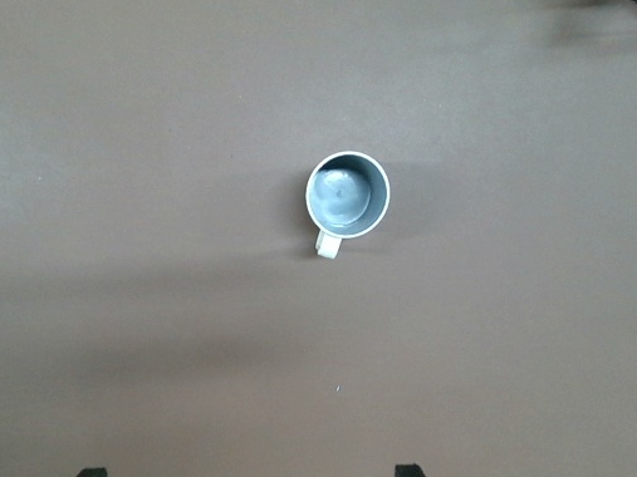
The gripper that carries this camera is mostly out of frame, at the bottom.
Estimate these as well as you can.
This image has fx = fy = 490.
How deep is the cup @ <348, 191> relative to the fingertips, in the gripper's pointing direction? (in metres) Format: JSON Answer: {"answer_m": 0.42}
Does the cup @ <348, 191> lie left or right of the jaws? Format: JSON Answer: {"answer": "right"}
